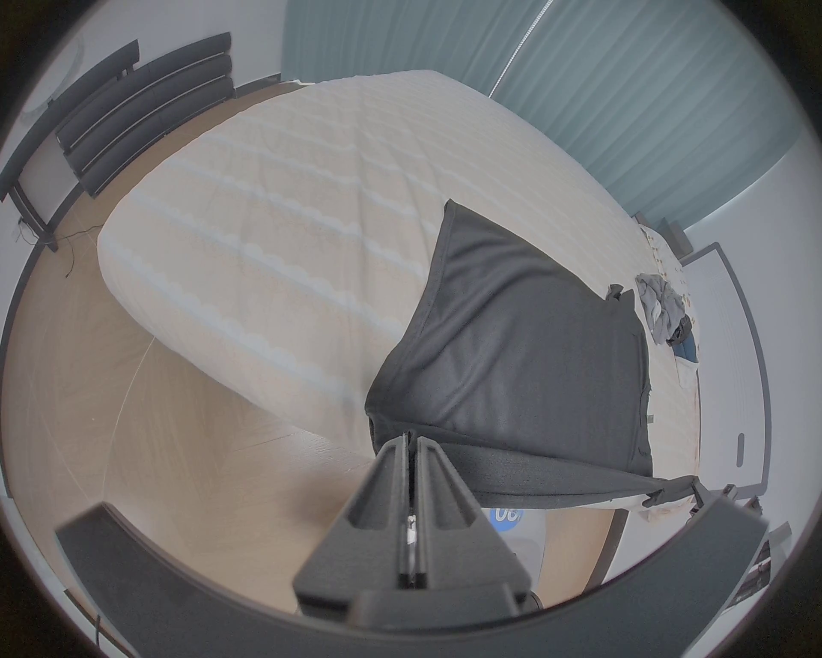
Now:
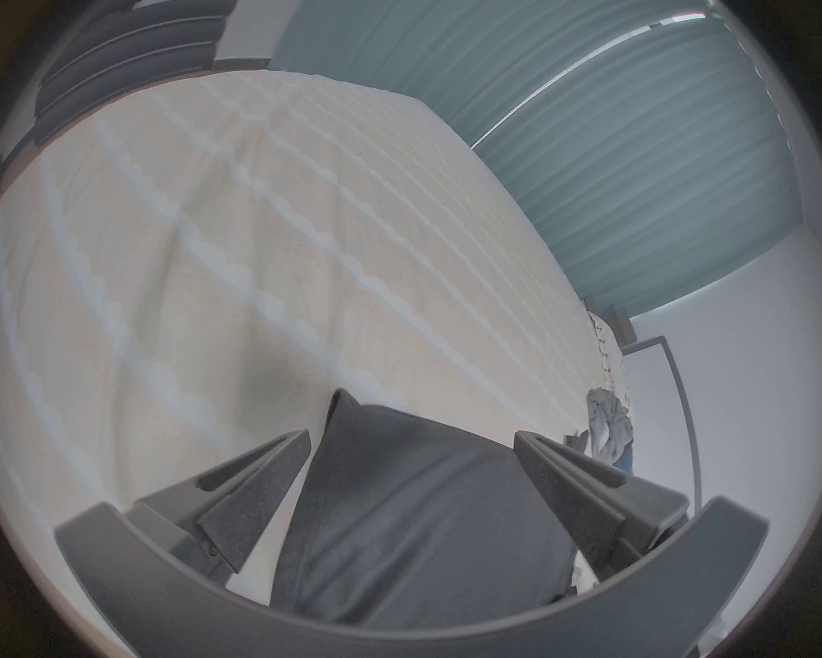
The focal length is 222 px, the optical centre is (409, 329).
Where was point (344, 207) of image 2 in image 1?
[422, 145]
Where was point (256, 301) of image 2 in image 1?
[403, 176]
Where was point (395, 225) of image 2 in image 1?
[450, 151]
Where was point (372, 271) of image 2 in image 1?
[446, 168]
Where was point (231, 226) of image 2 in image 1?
[379, 154]
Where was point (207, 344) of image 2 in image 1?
[390, 187]
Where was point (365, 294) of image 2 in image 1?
[446, 176]
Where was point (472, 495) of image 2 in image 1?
[529, 268]
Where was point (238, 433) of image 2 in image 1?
[410, 212]
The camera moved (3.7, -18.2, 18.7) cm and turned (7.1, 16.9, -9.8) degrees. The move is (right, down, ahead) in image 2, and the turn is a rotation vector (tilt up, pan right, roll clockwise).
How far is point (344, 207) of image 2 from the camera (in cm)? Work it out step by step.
Match in image 1: (422, 145)
Lens distortion: too large to triangulate
Depth ~ 20.2 cm
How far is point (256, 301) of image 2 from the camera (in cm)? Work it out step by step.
Match in image 1: (403, 176)
Lens distortion: too large to triangulate
Depth ~ 12.6 cm
